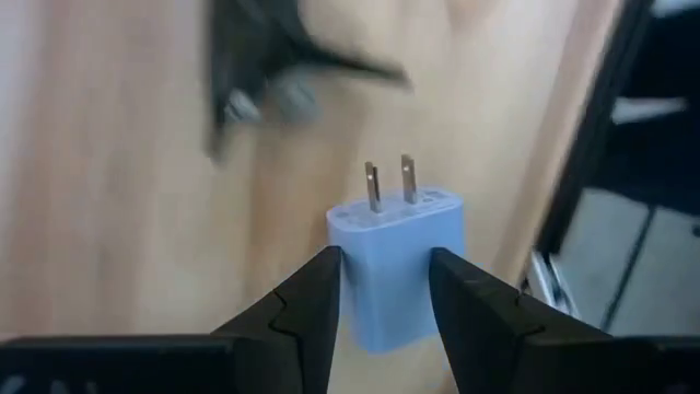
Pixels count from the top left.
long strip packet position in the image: No long strip packet in view.
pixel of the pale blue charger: (396, 263)
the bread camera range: No bread visible.
